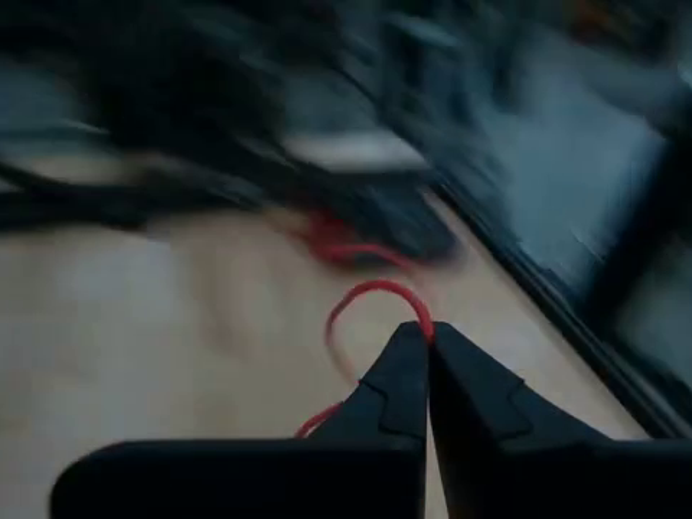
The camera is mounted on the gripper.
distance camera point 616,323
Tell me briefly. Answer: That's 1.02 metres.
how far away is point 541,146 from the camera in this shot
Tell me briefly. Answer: That's 3.02 metres.
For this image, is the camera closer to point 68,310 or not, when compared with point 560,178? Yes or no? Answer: Yes
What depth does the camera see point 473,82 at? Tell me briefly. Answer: Approximately 1.93 metres.
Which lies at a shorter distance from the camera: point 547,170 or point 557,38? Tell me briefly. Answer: I'd say point 547,170.
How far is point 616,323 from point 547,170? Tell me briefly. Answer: Roughly 1.94 metres in a straight line.
